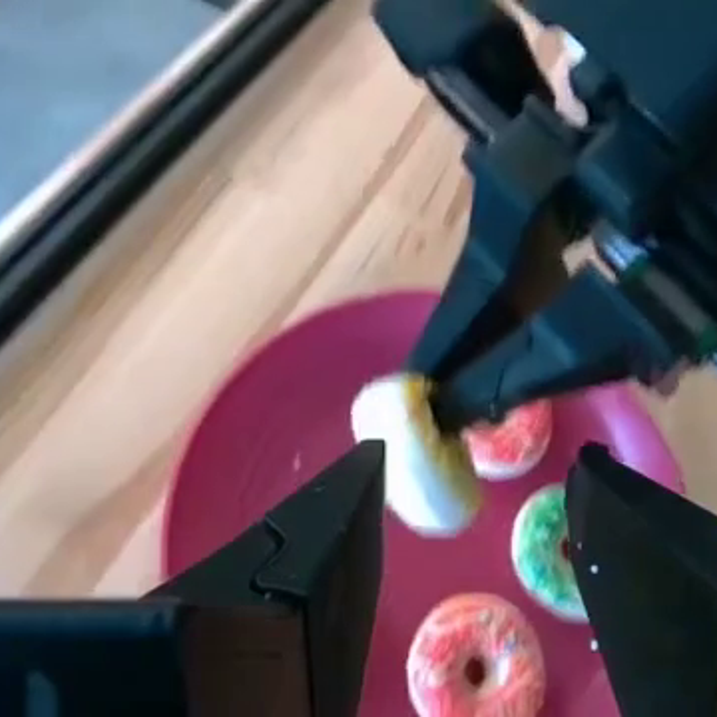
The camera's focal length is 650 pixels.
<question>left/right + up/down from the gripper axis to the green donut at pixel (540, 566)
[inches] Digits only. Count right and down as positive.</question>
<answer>[1.2, 3.9]</answer>
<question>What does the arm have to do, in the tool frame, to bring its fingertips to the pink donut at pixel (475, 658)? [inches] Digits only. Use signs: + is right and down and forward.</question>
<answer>[0.2, 4.8, 3.3]</answer>
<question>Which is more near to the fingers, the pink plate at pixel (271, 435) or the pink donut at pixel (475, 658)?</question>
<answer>pink donut</answer>
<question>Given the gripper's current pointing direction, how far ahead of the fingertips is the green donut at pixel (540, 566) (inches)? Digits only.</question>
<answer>4.2</answer>
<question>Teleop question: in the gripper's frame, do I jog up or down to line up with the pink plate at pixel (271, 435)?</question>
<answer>down</answer>
